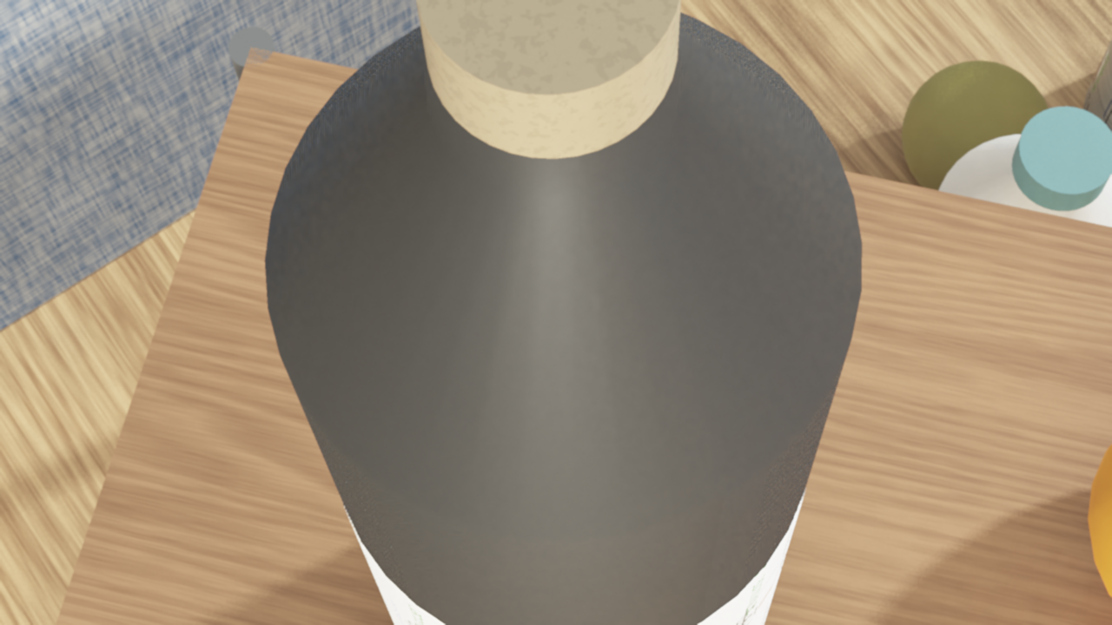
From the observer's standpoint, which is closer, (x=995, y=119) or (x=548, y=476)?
(x=548, y=476)

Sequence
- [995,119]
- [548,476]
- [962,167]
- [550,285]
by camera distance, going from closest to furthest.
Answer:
[550,285] < [548,476] < [962,167] < [995,119]

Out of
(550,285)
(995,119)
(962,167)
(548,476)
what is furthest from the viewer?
(995,119)

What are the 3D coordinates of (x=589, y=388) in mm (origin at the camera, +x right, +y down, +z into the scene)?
(4, 10, 268)

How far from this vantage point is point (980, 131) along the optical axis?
779 millimetres

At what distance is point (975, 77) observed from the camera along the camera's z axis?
0.787 meters

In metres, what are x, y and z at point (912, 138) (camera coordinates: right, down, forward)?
(0.138, -0.067, 0.797)

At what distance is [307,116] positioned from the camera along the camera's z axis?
0.573m

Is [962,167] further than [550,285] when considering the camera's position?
Yes

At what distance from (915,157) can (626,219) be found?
0.564m

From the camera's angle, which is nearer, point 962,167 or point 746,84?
point 746,84

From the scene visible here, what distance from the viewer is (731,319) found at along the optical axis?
27.2cm

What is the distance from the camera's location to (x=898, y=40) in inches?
33.72

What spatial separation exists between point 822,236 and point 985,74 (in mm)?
522

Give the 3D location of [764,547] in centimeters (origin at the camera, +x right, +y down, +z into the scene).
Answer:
(3.5, 3.9, 34.6)

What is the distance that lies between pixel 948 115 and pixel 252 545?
1.206ft

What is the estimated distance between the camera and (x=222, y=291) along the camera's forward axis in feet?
1.818

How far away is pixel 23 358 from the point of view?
2.670ft

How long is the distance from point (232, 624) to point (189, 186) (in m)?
0.608

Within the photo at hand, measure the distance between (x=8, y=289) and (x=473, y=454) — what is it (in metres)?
0.839

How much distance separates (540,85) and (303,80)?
361 mm

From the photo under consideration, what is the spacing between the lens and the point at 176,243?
831 mm

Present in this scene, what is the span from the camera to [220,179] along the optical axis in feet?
1.858
